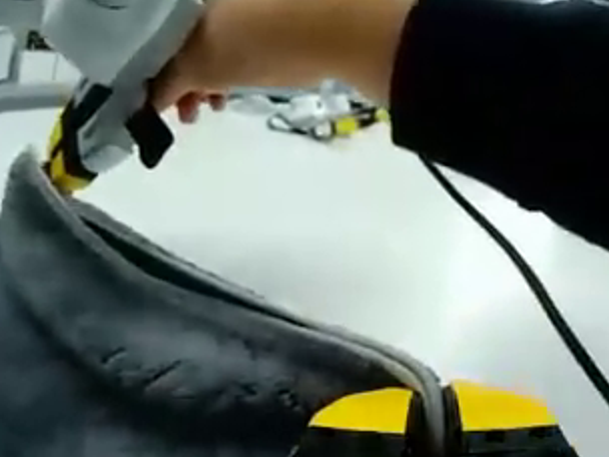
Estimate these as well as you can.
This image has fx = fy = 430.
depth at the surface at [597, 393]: 190 mm
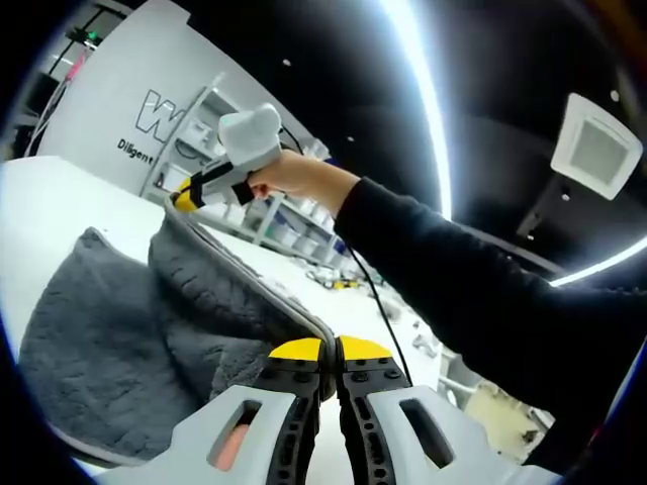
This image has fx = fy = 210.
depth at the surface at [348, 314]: 736 mm
